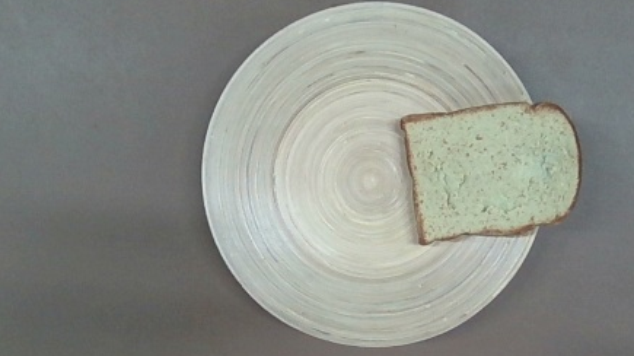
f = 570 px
<question>Quick one: is the bread at pixel (x=496, y=169) under 3 inches wide?</question>
<answer>no</answer>
<question>Depth to the bread at pixel (x=496, y=169), please. Report lengths in inches.</question>
<answer>18.8</answer>
<question>What distance is there between the bread at pixel (x=496, y=169) and the crust at pixel (x=544, y=107) (inches)?</question>
<answer>2.5</answer>
<question>Which is closer: the plate, the crust at pixel (x=544, y=107)?</question>
<answer>crust</answer>
